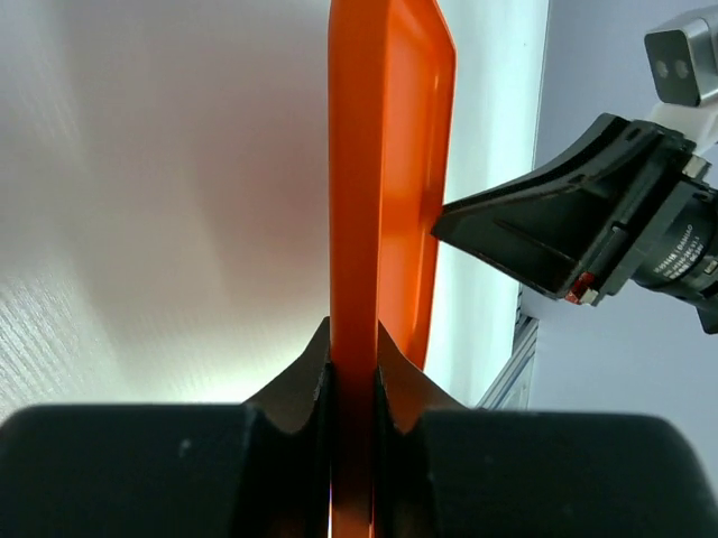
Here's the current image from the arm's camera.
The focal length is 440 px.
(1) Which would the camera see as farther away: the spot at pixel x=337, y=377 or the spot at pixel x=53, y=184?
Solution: The spot at pixel x=53, y=184.
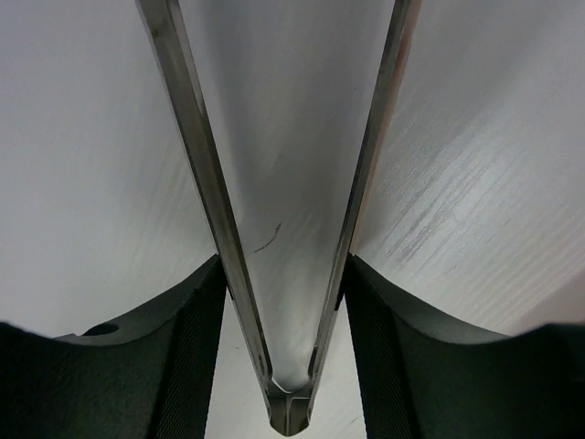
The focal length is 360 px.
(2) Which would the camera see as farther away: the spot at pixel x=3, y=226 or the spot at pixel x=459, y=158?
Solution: The spot at pixel x=3, y=226.
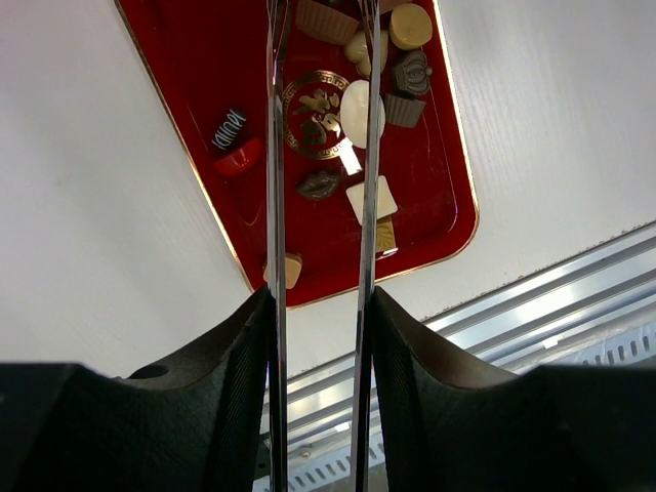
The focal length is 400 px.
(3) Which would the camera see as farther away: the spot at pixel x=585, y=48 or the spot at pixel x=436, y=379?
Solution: The spot at pixel x=585, y=48.
